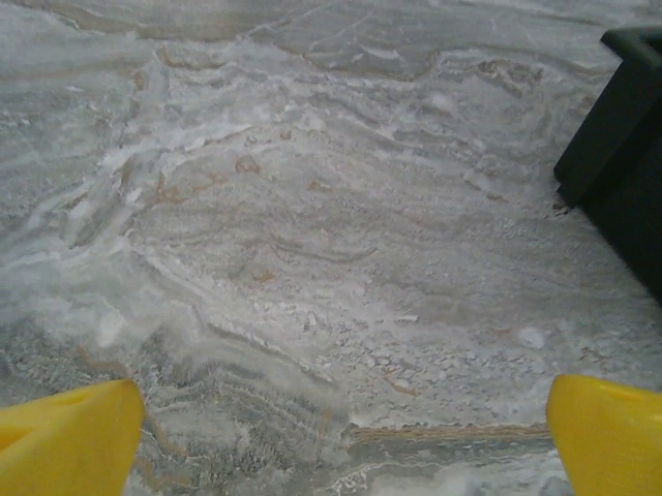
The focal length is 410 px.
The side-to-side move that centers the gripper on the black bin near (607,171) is thirteen centimetres to the right.
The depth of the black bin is nineteen centimetres.
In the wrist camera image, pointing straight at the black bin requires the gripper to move up.
